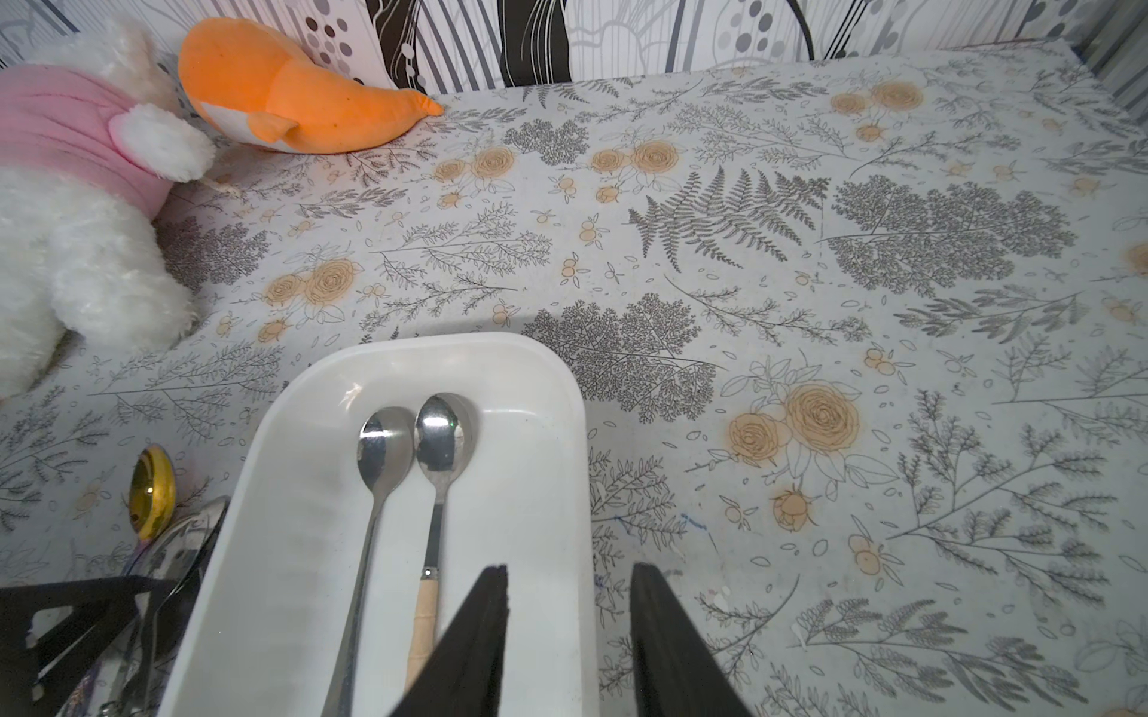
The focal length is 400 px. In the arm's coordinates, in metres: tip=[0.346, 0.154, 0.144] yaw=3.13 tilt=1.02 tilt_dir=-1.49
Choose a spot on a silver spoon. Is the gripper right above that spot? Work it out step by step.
Silver spoon: pixel (378, 448)
Where the gripper would land: (592, 600)
Gap right in the picture ~ -0.125 m
Gap up in the picture ~ 0.072 m
Picture right, in the arm's axes = (cos(yaw), sin(yaw)) = (cos(3.13), sin(3.13)) = (-1.000, 0.012)
Picture up, in the arm's axes = (-sin(yaw), cos(yaw)) = (-0.012, -1.000)
Move = gap right * picture right + gap up * picture up = -0.125 * (-1.000, 0.012) + 0.072 * (-0.012, -1.000) = (0.124, -0.073) m
New position = tip + move = (0.346, 0.154) + (0.124, -0.073) = (0.470, 0.081) m
Distance to move = sqrt(0.124**2 + (-0.073)**2) = 0.144 m
Lined up (within 0.02 m)? 0.144 >= 0.02, so no
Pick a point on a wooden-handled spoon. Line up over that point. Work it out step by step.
Wooden-handled spoon: pixel (443, 435)
Where the gripper would land: (592, 600)
Gap right in the picture ~ -0.087 m
Gap up in the picture ~ 0.077 m
Picture right, in the arm's axes = (cos(yaw), sin(yaw)) = (cos(3.13), sin(3.13)) = (-1.000, 0.012)
Picture up, in the arm's axes = (-sin(yaw), cos(yaw)) = (-0.012, -1.000)
Move = gap right * picture right + gap up * picture up = -0.087 * (-1.000, 0.012) + 0.077 * (-0.012, -1.000) = (0.086, -0.078) m
New position = tip + move = (0.346, 0.154) + (0.086, -0.078) = (0.432, 0.076) m
Distance to move = sqrt(0.086**2 + (-0.078)**2) = 0.116 m
Lined up before moving (within 0.02 m)? 0.116 >= 0.02, so no
